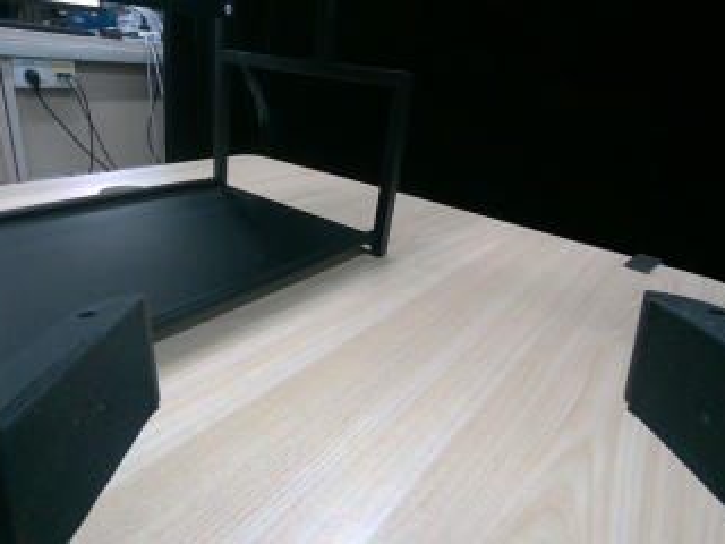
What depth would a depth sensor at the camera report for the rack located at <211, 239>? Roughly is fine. 35 cm.
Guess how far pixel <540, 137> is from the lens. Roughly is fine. 104 cm.
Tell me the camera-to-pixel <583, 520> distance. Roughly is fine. 17 cm.
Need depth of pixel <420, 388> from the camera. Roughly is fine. 23 cm.
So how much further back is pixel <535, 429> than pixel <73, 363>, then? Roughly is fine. 15 cm.
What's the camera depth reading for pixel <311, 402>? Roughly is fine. 21 cm.
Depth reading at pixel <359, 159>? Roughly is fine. 130 cm.
